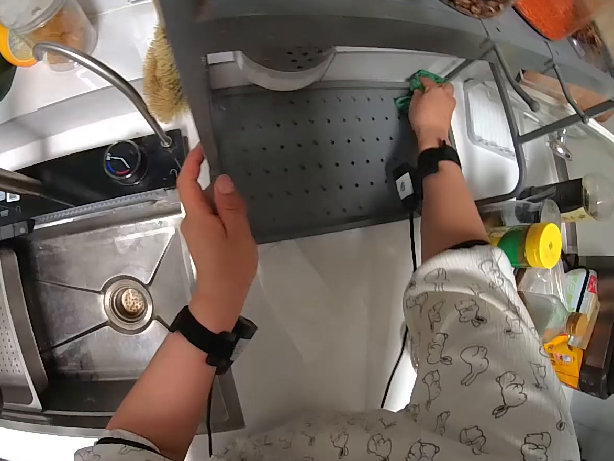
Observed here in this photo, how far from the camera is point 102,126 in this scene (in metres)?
0.369

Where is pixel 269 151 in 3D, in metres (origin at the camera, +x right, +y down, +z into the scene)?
(-0.051, -0.107, 0.429)

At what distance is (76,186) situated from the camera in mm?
1018

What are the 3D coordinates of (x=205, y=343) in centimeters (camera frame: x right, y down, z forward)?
(-8.9, 10.3, 26.7)

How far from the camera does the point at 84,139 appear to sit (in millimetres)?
367

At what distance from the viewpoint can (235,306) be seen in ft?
0.917

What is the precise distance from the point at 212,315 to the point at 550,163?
797 millimetres

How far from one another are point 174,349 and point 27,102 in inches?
14.54

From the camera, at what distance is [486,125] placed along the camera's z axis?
1.801 ft

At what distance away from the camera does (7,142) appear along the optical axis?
32.5cm

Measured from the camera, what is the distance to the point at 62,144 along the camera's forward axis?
0.361 m

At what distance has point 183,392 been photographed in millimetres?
254

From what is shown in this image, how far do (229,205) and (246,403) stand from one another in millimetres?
327

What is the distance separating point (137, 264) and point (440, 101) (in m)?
0.612

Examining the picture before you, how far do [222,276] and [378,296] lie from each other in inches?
11.78

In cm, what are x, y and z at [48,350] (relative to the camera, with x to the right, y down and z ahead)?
(-57.0, 29.0, 51.6)

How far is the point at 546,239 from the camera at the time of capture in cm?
29.9
